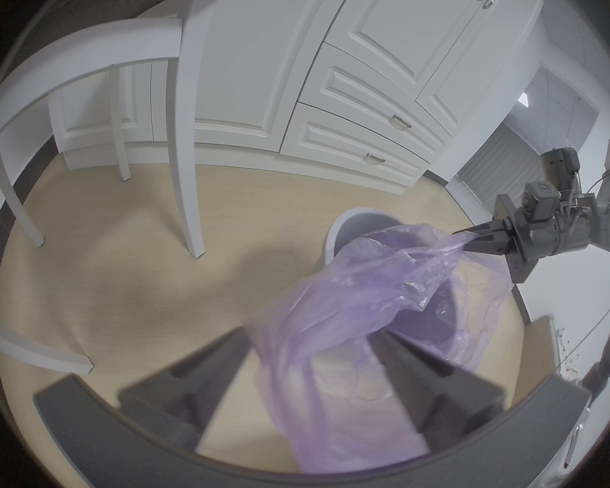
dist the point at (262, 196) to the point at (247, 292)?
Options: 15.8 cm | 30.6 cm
30.6 cm
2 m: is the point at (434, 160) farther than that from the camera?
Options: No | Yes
No
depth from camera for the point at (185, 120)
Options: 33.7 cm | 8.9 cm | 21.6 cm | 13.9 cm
13.9 cm
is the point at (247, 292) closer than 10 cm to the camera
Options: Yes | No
No
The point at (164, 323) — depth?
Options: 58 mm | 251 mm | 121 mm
251 mm
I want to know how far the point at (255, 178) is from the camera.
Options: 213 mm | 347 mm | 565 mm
565 mm
